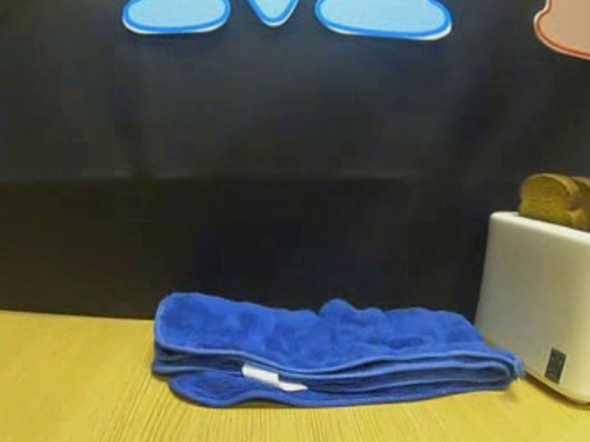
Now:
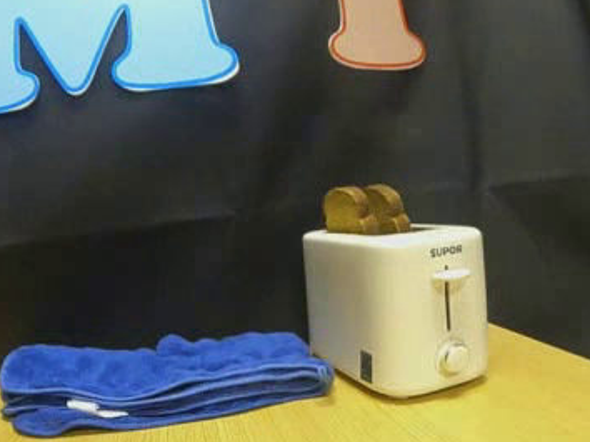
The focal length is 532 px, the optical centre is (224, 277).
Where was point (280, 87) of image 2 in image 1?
[480, 56]
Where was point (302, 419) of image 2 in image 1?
[491, 414]
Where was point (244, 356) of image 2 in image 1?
[422, 335]
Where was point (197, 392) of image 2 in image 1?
[385, 372]
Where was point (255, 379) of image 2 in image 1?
[446, 364]
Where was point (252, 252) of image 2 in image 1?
[431, 225]
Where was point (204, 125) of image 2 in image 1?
[401, 82]
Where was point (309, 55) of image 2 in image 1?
[510, 29]
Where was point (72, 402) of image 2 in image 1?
[247, 369]
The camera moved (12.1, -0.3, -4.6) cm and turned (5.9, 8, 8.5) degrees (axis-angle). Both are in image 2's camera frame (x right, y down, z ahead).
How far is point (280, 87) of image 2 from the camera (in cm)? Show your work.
Match in image 1: (480, 56)
Lens distortion: too large to triangulate
Estimated depth ≈ 65.8 cm
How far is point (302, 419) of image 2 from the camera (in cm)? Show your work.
Match in image 1: (491, 414)
Lens distortion: too large to triangulate
Estimated depth ≈ 45.9 cm
